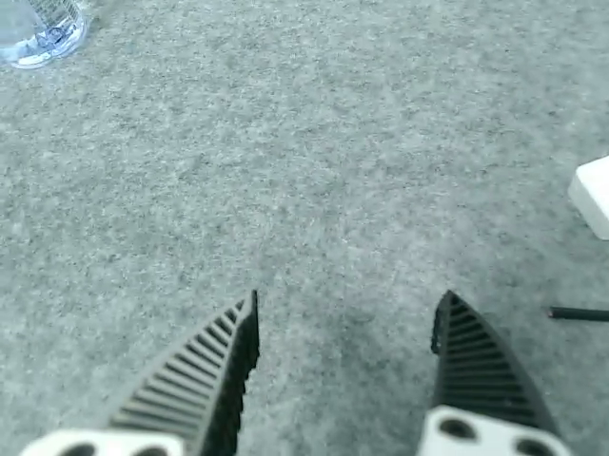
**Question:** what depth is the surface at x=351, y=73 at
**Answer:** 8.2 inches

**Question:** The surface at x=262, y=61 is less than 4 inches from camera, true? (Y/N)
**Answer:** N

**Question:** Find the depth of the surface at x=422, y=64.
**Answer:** 8.3 inches

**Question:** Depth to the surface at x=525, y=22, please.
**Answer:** 8.4 inches

